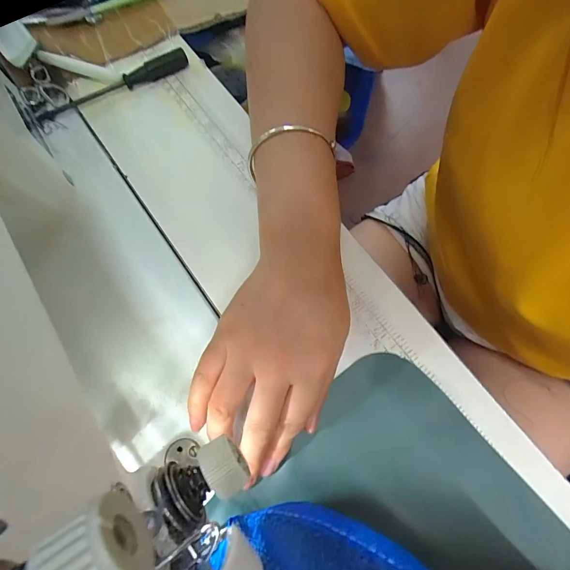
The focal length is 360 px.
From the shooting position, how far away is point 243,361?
210 mm

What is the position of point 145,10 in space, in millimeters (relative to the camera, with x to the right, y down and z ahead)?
(-132, -259, 342)

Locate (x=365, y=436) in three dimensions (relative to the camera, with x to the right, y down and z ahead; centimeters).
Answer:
(5.5, 10.3, 24.8)

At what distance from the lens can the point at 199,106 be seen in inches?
12.96

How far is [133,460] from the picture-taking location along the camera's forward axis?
24.2cm

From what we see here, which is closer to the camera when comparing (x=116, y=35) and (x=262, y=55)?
(x=262, y=55)

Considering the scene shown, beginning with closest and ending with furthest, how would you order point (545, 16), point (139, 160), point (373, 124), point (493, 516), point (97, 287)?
point (545, 16), point (493, 516), point (97, 287), point (139, 160), point (373, 124)

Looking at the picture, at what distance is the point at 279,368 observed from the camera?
0.21m

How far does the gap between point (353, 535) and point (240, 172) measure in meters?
0.27

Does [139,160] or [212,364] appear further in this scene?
[139,160]

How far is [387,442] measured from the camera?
0.808 feet

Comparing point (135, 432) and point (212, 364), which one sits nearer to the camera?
point (212, 364)

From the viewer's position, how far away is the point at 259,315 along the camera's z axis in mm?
213

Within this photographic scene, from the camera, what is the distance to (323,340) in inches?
8.31

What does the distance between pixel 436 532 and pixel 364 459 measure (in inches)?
2.31

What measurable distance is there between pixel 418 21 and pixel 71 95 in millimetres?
314

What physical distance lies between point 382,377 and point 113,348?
19.5 cm

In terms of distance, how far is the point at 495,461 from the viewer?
0.24m

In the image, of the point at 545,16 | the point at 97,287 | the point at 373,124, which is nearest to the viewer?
the point at 545,16

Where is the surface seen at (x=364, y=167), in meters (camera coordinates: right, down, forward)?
(0.289, -0.430, 1.325)

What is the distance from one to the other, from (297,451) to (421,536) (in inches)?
3.57

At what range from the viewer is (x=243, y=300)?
225 millimetres

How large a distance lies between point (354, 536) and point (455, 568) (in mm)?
110
